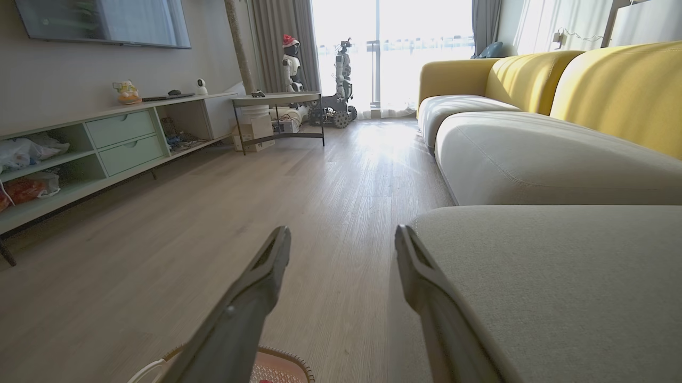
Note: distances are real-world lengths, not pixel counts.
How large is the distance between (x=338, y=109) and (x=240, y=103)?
1437 millimetres

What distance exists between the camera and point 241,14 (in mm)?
3118

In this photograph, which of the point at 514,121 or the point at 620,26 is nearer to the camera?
the point at 514,121

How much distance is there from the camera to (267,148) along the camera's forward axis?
2.531 metres

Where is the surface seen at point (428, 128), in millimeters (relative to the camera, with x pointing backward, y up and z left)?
(-1875, 440, -622)

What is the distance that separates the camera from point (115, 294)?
2.767 ft

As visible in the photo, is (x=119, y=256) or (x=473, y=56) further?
(x=473, y=56)

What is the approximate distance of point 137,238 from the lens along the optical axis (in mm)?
1157

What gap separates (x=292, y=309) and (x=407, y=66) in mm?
3704

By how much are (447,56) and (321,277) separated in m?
3.670

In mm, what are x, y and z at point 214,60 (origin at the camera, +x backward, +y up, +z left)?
(-2679, 1325, 1281)

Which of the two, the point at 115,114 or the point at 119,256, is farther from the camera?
the point at 115,114

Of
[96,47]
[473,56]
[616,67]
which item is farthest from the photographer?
[473,56]

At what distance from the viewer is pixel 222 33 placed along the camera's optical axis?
9.192 feet

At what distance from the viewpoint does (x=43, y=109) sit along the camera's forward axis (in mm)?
1347

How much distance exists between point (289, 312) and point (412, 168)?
125.8cm

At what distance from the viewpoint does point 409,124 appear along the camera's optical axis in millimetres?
3078

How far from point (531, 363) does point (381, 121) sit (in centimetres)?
339.9

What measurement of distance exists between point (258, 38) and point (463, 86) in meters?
2.652

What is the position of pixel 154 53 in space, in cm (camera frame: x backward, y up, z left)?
(-202.3, 107.1, 144.4)

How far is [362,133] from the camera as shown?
2.831 meters

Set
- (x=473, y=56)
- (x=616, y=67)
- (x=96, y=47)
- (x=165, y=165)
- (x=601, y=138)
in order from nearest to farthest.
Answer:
(x=601, y=138), (x=616, y=67), (x=96, y=47), (x=165, y=165), (x=473, y=56)

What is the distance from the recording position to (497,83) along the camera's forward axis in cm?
220.1
